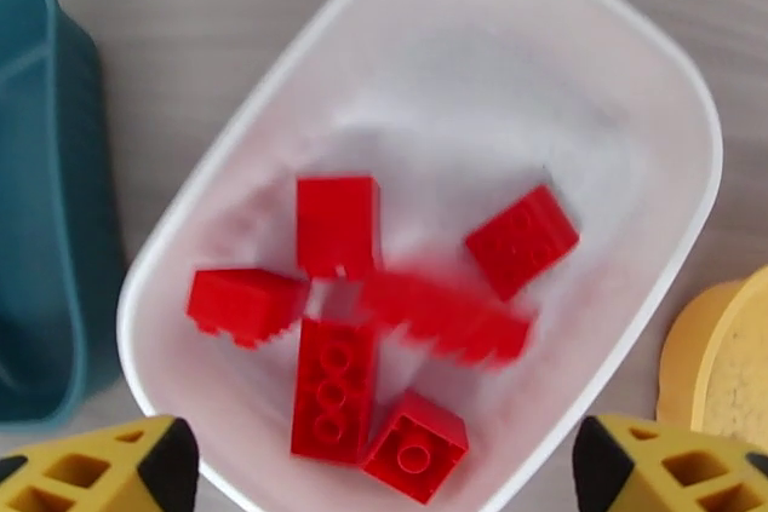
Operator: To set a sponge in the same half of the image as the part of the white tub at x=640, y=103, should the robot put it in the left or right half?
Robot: right
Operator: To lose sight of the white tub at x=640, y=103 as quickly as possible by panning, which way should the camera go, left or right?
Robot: left
